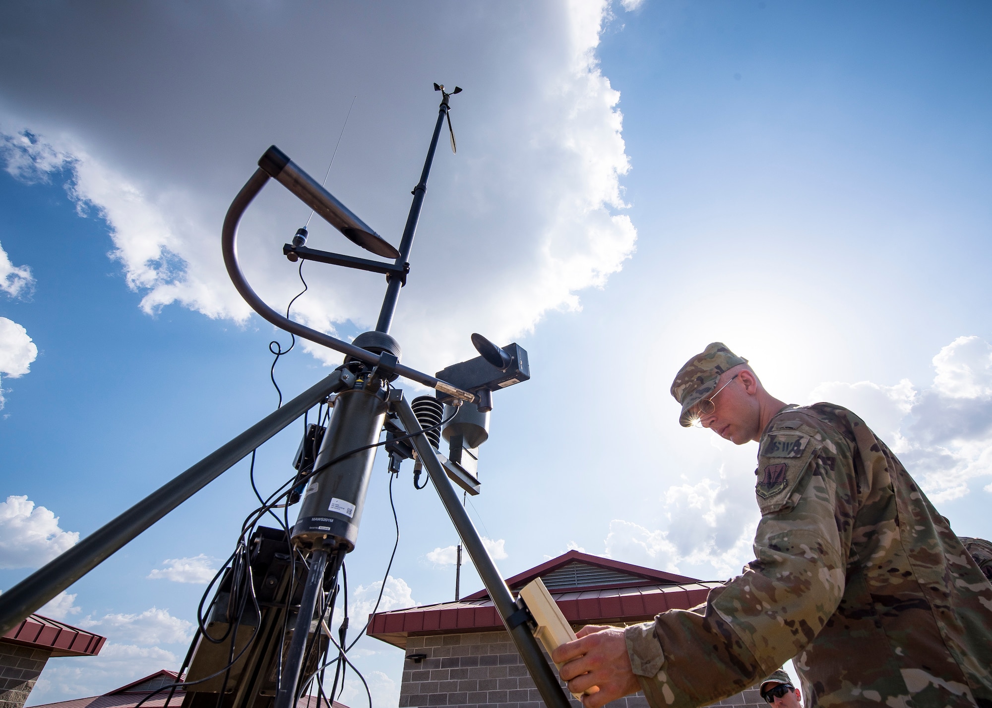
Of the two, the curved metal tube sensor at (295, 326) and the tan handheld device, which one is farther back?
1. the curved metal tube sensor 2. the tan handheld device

1.

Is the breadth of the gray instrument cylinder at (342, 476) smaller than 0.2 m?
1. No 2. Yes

2.

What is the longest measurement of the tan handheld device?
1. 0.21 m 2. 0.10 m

1.

